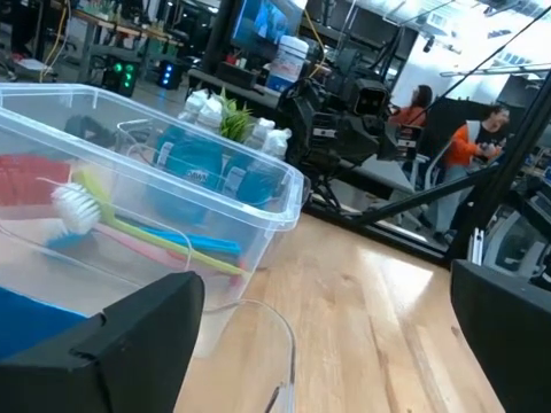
Input: What distance separates the spot at x=38, y=212 from the camera? Answer in cm. Roughly is fine.
Output: around 28 centimetres
Input: distance camera the spot at x=442, y=62
Answer in cm. Roughly is fine.
Output: around 460 centimetres
Input: The spot at x=24, y=36 — depth? Answer in cm. Roughly is fine.
Output: around 421 centimetres
Input: distance the spot at x=324, y=301 and the spot at x=220, y=277
Answer in cm. Roughly is fine.
Output: around 23 centimetres
Input: Report the depth value at the spot at x=191, y=330. Answer in cm. Roughly is fine.
Output: around 10 centimetres
